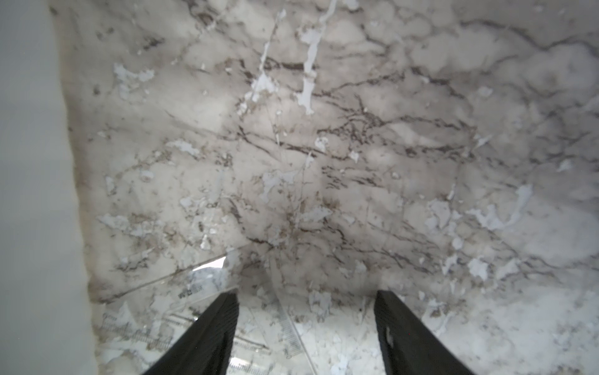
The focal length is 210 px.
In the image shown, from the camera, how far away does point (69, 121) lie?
0.257 ft

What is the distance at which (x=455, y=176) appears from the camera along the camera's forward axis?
0.089 metres

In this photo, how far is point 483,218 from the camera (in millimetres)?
93

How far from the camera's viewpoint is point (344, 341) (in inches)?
4.11

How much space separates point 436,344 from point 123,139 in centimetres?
12.7

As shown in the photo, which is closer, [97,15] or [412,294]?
[97,15]

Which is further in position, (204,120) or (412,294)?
(412,294)

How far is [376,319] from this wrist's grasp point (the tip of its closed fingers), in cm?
3.5

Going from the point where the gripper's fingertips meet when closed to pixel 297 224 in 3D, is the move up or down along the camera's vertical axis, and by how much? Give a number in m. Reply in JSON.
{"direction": "up", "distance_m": 0.035}

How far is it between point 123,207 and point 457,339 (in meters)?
0.167

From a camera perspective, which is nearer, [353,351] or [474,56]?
[474,56]

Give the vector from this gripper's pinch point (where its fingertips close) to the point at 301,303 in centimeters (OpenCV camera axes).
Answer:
(0.0, 0.1, 0.4)

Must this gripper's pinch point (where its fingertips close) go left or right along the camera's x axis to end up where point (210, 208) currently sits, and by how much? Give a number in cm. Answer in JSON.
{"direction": "left", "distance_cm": 3.8}

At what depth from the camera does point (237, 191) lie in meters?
0.087

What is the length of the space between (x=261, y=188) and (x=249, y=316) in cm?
5.8

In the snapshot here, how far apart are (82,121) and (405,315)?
138 millimetres

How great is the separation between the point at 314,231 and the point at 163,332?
8.5 cm

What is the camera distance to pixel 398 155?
8.6 cm

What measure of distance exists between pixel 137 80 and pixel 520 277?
0.603ft

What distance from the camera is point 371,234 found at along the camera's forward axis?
0.305 ft

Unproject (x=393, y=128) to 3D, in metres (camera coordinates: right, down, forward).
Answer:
(0.037, -0.021, 0.084)

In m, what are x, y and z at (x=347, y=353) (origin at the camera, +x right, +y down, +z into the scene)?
(0.024, 0.079, 0.106)

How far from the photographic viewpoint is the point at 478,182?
0.295ft

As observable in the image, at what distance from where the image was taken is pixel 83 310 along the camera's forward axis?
0.091m

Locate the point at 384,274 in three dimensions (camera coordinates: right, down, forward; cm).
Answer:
(3.9, 3.8, 9.7)
